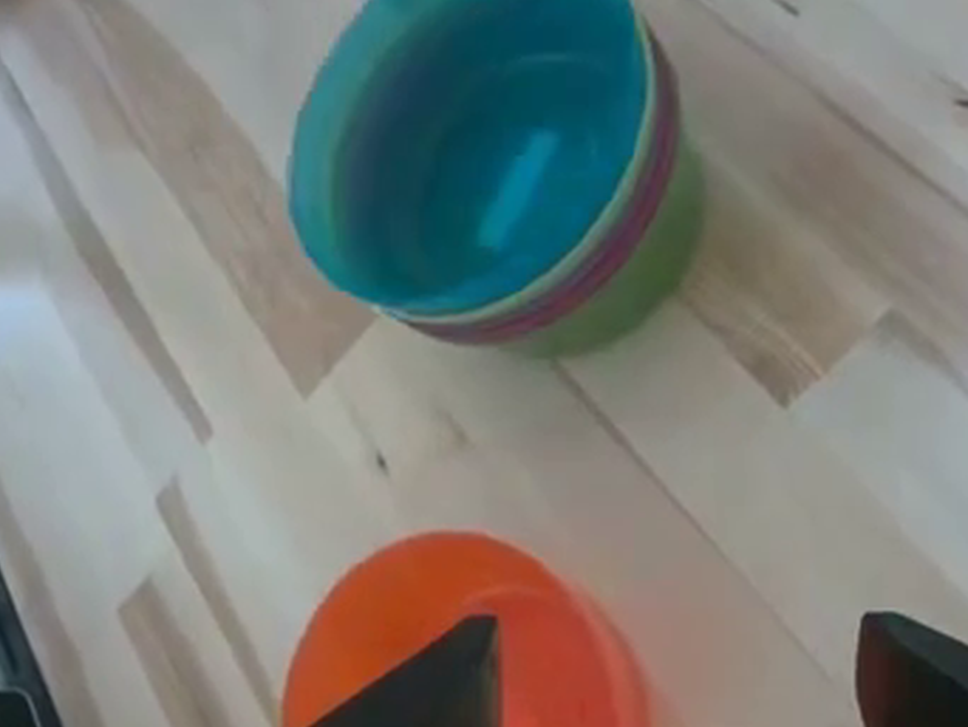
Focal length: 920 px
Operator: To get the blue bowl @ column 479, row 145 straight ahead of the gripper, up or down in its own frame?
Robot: up
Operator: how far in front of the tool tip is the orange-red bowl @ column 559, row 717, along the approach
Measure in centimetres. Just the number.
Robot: 15.4
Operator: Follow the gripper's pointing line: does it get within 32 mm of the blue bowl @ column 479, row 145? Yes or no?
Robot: No.
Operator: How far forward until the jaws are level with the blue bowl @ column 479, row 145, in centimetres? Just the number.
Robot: 25.1
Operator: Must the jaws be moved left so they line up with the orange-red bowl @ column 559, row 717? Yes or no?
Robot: Yes.
